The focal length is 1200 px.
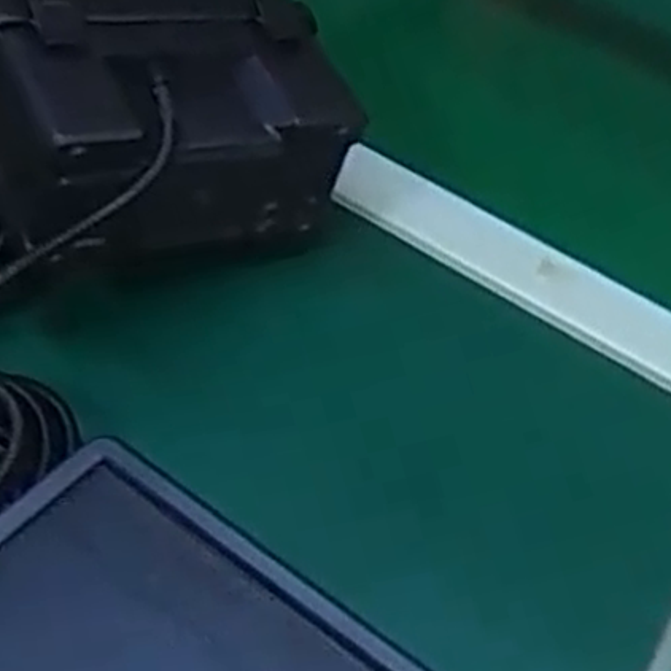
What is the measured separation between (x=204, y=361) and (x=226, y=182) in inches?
3.83

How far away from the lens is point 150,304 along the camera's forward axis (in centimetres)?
61.5

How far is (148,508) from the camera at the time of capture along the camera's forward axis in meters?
0.393

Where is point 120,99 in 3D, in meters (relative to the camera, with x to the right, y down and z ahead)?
(-0.096, -0.106, 0.538)

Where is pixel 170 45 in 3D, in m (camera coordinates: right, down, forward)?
(-0.079, -0.139, 0.575)

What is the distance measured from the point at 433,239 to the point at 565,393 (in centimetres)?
11.5

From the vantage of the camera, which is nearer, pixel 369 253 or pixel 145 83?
pixel 145 83

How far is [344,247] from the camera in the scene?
24.51 inches

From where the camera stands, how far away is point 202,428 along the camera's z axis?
0.600 meters

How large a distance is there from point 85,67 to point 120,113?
37 millimetres

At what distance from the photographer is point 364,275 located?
0.614m

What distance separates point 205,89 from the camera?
569 mm

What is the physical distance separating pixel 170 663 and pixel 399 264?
30.3 cm

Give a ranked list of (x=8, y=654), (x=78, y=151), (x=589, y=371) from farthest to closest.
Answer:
1. (x=589, y=371)
2. (x=78, y=151)
3. (x=8, y=654)

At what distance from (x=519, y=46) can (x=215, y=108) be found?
0.463 meters

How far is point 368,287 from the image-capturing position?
2.003 ft

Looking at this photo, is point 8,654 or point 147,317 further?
point 147,317

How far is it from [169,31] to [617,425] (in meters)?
0.289

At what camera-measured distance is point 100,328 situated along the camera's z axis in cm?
60.9

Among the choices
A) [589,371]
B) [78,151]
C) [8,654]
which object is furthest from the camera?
[589,371]

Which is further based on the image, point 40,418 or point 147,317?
point 147,317

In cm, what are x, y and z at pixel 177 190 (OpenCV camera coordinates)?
(-7.3, -6.7, 55.2)

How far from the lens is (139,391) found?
1.972 feet
